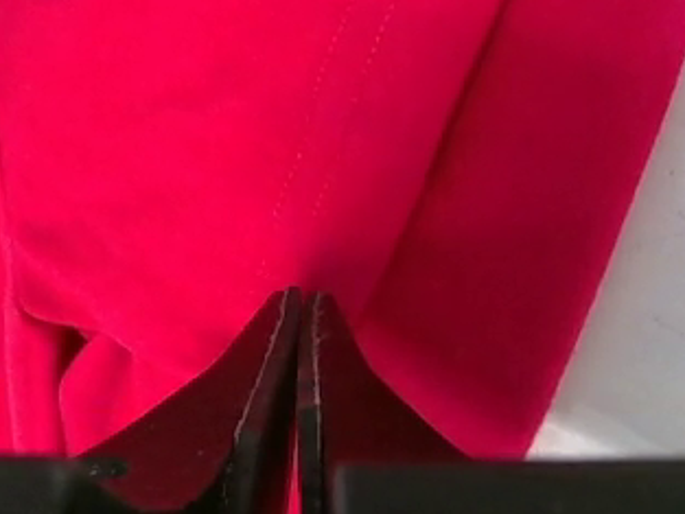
<question>How much distance separates the camera from pixel (x=222, y=202)?</question>
<answer>about 156 millimeters</answer>
<question>distance from camera to pixel (x=548, y=333)?</question>
<answer>about 136 millimeters</answer>
<question>What is the distance between the camera and pixel (x=132, y=119)?</question>
<answer>about 161 millimeters</answer>
<question>What distance is there between pixel (x=272, y=154) and pixel (x=532, y=29)?</question>
<answer>about 50 millimeters</answer>
<question>Depth of pixel (x=368, y=270) from the viewer?</question>
<answer>about 146 millimeters</answer>
